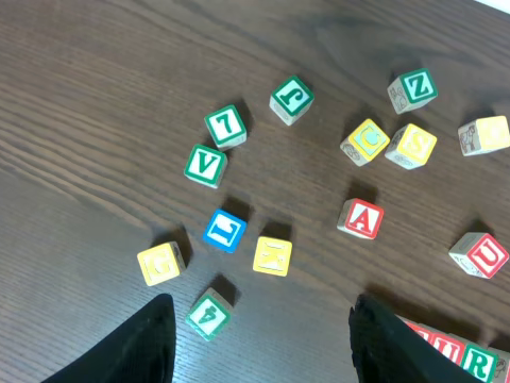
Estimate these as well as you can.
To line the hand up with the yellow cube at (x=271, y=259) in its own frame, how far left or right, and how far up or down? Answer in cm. right 1.0 cm, down 11.4 cm
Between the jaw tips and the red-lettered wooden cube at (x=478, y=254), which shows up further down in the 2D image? the jaw tips
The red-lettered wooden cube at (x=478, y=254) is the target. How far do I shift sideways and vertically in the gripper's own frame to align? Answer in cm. right 19.7 cm, down 11.5 cm
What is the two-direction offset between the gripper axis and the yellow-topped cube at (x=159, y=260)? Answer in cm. left 8.7 cm, down 11.3 cm
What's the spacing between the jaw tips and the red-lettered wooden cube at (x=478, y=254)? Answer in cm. 29.2 cm
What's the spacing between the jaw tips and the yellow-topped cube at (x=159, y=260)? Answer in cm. 22.3 cm
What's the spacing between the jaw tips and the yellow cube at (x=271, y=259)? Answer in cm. 20.9 cm
